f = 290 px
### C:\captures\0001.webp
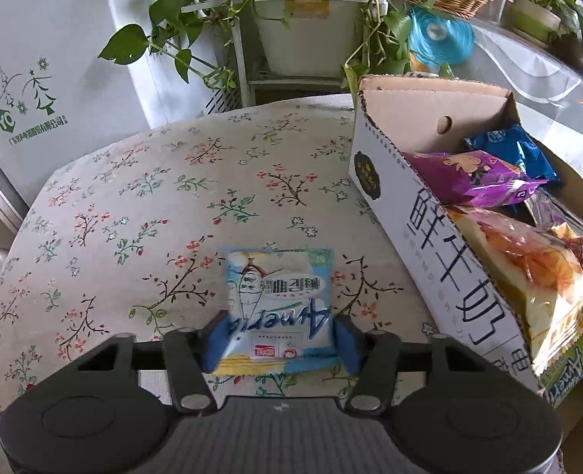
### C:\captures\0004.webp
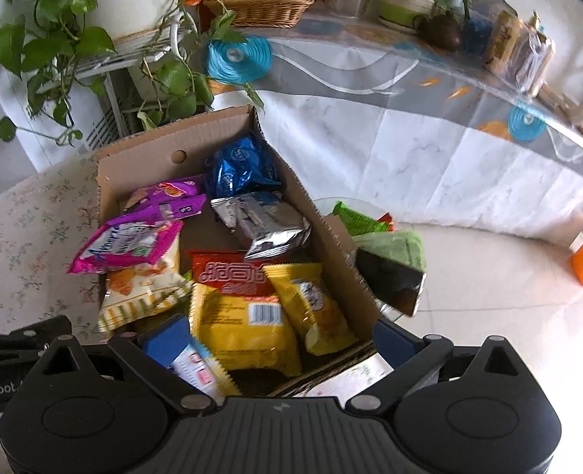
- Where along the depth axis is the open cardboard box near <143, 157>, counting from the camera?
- around 28.7 cm
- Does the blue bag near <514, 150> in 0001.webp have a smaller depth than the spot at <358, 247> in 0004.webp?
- yes
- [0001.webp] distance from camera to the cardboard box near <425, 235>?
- around 14.7 cm
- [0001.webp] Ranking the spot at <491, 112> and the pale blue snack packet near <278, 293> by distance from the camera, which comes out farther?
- the spot at <491, 112>
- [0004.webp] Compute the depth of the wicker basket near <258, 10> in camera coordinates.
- around 36.9 cm
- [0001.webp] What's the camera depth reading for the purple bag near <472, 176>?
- around 13.7 cm
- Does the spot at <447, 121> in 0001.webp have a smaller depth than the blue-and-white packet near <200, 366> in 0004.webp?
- no
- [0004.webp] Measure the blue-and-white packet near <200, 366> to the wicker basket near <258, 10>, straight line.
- around 50.6 cm
